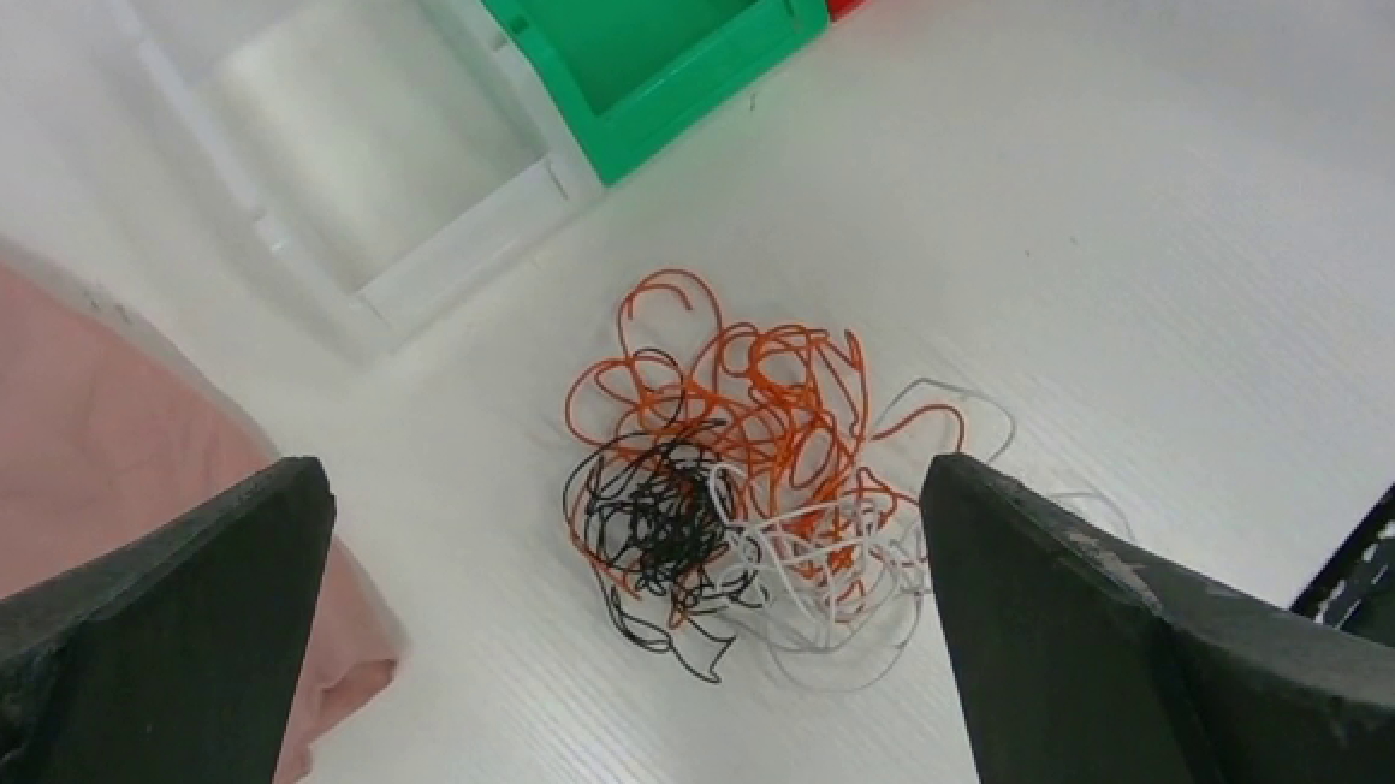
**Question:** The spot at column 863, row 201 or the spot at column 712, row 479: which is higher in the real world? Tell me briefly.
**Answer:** The spot at column 712, row 479 is higher.

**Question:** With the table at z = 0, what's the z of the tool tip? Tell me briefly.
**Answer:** The tips are 29.0 cm up.

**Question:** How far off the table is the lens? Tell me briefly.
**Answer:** The camera is at 44.0 cm.

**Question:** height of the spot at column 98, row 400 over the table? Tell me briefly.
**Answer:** It's 3.5 cm up.

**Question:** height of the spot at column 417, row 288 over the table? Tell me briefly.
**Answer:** It's 3.6 cm up.

